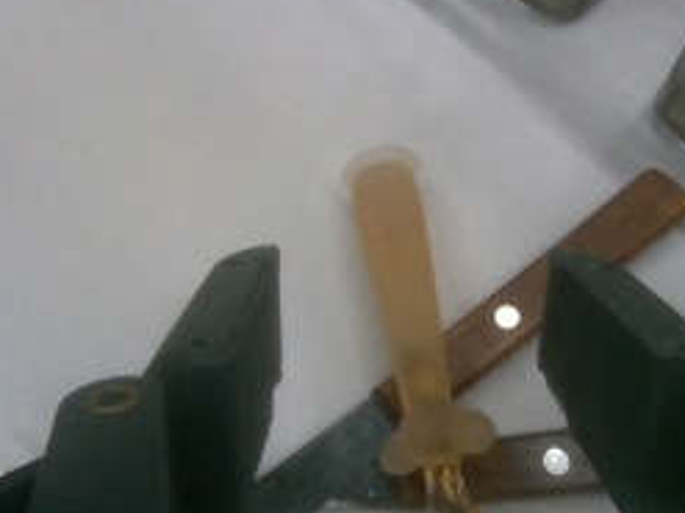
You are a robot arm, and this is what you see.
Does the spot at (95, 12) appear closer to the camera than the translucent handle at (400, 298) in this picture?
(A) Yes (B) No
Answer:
B
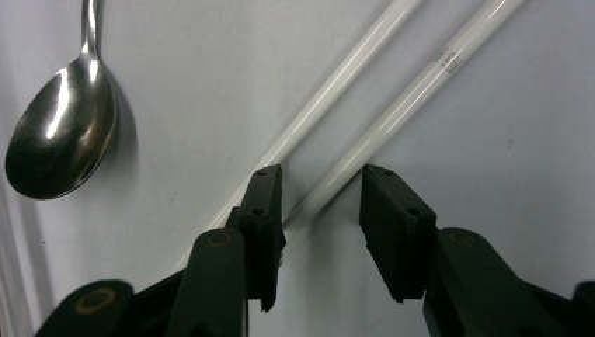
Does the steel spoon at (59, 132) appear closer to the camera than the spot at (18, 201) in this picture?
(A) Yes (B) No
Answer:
A
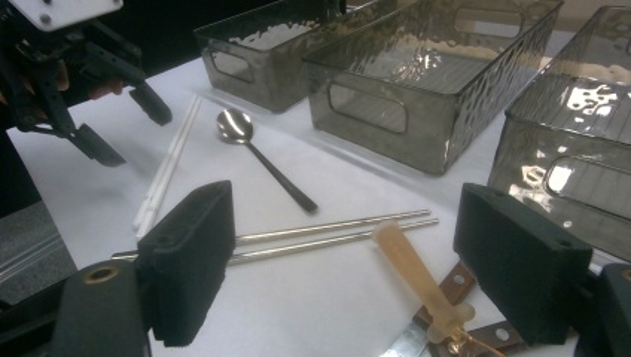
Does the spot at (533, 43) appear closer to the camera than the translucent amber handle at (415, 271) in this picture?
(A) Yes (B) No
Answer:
B
